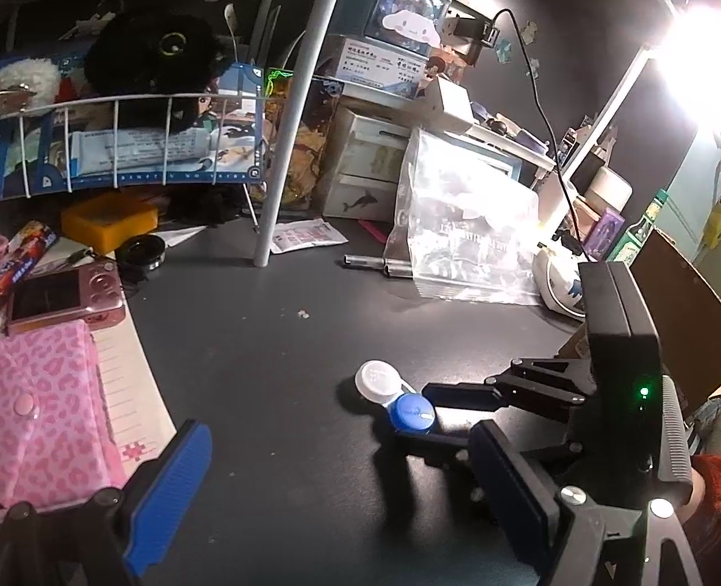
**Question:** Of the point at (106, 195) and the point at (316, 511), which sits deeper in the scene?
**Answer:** the point at (106, 195)

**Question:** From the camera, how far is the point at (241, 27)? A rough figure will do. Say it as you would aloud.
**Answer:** thirty-four centimetres

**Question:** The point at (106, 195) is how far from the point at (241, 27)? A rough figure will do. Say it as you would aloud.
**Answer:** twenty-seven centimetres

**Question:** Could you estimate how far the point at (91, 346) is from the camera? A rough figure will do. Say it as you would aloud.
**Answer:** sixteen centimetres

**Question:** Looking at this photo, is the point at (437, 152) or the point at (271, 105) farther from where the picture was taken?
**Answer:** the point at (437, 152)

